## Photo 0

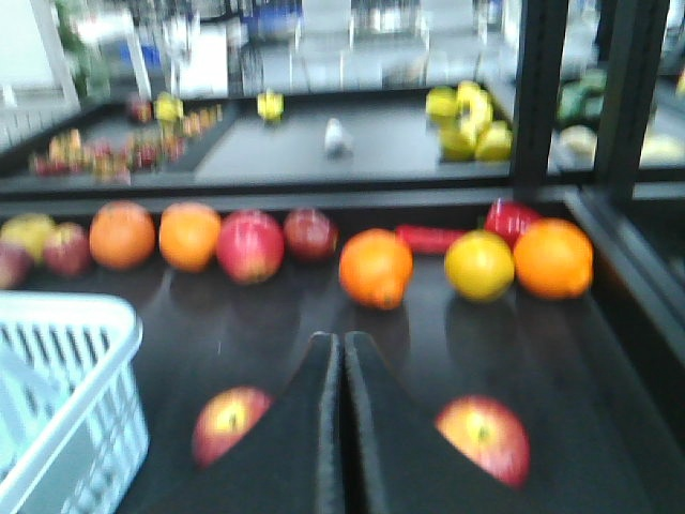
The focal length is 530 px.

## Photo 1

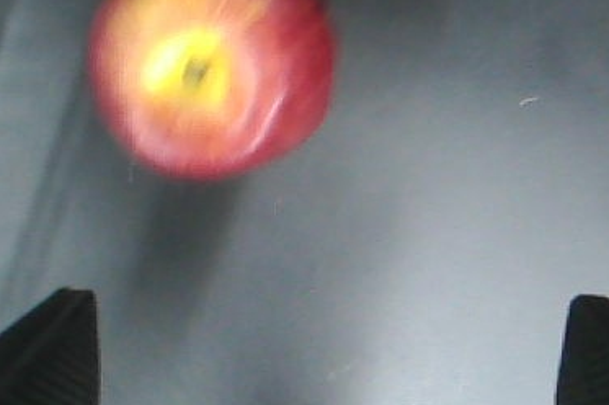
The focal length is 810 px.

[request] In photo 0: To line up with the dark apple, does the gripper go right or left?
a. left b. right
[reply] b
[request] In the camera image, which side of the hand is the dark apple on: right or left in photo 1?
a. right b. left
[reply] b
